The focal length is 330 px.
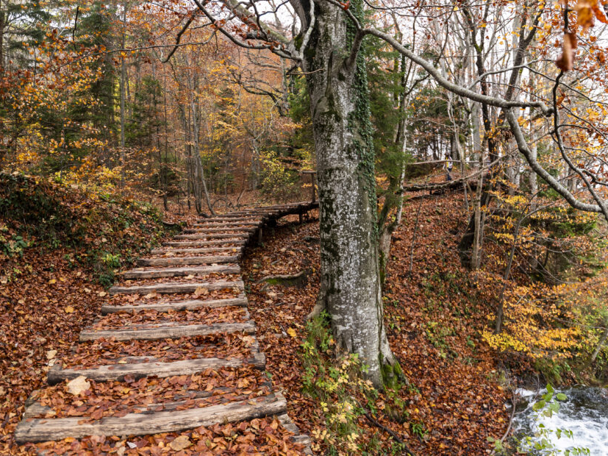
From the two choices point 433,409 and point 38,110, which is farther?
point 38,110

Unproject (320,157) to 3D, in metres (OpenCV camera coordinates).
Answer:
(0.26, -1.12, 5.22)

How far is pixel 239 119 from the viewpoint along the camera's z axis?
1682 centimetres

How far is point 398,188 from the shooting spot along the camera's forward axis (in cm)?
886

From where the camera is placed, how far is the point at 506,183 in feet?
31.3

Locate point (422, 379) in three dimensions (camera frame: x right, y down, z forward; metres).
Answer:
(2.46, 3.15, 6.82)

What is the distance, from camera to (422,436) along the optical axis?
5.47 meters

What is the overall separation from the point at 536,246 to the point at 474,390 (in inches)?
264

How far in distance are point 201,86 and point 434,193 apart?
38.9 ft

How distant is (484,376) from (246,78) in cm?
1522

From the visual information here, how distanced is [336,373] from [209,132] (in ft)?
56.0

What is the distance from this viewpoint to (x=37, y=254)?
239 inches

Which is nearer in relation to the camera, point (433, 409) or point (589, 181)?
point (589, 181)

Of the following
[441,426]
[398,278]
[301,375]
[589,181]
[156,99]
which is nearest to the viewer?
[589,181]

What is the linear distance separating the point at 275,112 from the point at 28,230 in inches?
482

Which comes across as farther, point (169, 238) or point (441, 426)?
point (169, 238)

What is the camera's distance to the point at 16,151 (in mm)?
9712

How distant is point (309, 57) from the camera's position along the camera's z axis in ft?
17.4

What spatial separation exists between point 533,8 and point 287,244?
8739mm

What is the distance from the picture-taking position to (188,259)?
6.37 metres

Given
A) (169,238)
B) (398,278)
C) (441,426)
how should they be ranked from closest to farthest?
(441,426), (169,238), (398,278)

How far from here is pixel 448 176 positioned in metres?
17.8

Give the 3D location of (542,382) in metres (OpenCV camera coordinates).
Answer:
(6.56, 4.22, 8.91)
